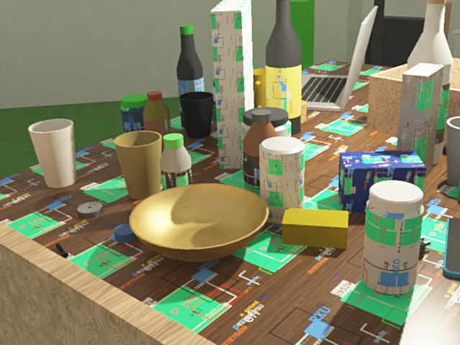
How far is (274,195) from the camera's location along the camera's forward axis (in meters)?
0.769

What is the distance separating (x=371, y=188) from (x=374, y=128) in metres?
0.585

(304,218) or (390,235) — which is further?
(304,218)

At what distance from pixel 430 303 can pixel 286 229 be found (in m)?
0.210

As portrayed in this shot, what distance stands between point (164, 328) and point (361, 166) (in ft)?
1.711

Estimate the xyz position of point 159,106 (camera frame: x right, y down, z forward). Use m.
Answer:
(-0.141, -0.131, 1.046)

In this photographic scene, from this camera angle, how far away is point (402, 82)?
839mm

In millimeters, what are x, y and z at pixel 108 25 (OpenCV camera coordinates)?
(-933, -1133, 4050)

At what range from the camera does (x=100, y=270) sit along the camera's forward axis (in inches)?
27.71

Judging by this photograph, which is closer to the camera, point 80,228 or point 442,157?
point 80,228

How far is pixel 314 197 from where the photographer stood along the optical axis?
87.4 centimetres

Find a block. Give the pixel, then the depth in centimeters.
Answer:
(315, 228), 72.2 centimeters

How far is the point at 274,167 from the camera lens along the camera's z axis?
29.56 inches

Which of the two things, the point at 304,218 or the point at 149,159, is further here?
the point at 149,159

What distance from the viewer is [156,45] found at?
4.139 metres

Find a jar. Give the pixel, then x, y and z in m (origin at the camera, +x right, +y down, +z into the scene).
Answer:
(392, 237), at (0.182, 0.073, 0.589)

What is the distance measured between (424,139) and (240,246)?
39.1 centimetres

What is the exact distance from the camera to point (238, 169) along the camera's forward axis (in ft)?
3.274

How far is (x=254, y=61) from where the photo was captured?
4251 mm
